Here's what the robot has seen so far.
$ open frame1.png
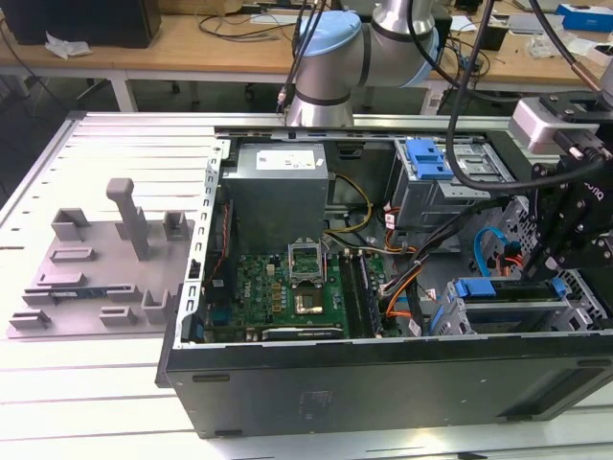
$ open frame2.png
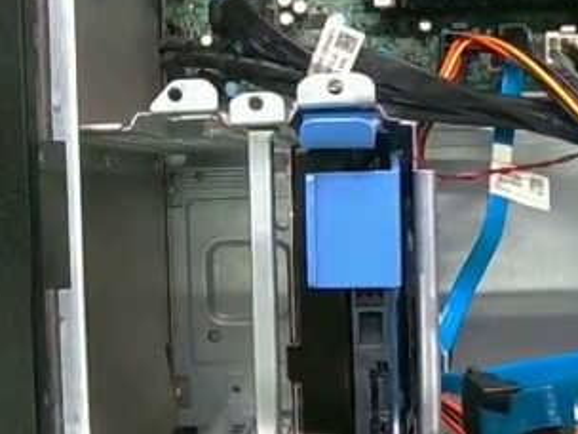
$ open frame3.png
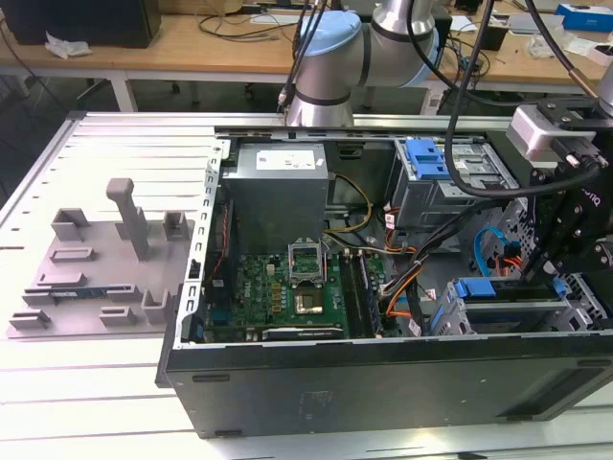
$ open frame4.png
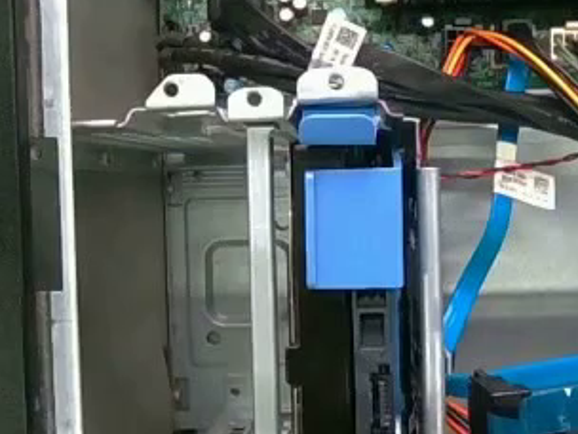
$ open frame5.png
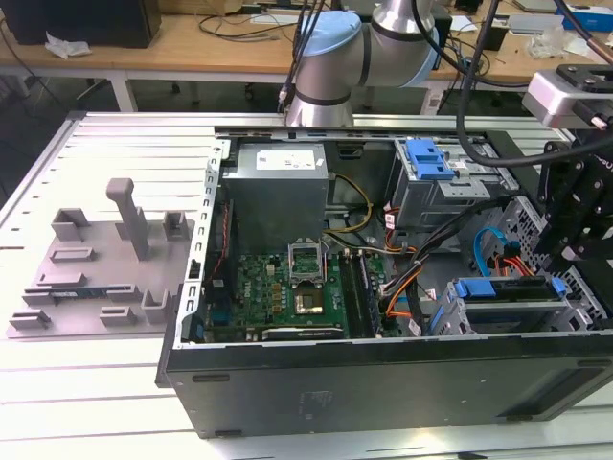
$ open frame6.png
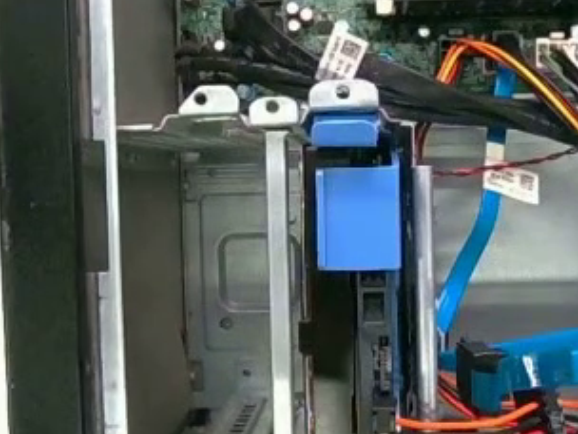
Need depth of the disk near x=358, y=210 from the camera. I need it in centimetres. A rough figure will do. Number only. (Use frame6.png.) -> 19
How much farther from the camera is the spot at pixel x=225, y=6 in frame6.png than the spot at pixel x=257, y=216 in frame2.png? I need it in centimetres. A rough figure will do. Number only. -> 16
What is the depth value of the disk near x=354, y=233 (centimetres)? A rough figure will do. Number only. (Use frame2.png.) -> 17
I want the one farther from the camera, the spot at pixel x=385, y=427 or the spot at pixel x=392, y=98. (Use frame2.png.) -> spot at pixel x=392, y=98
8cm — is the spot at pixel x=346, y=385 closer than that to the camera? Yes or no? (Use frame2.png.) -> No.
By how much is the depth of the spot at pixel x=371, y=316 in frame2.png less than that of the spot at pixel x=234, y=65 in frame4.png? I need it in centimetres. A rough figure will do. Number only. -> 8
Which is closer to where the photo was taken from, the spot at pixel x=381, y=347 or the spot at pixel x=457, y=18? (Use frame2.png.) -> spot at pixel x=381, y=347
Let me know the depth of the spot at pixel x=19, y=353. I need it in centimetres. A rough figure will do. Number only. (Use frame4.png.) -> 16
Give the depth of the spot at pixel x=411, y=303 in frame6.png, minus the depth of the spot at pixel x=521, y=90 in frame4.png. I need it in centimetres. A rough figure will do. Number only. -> -6
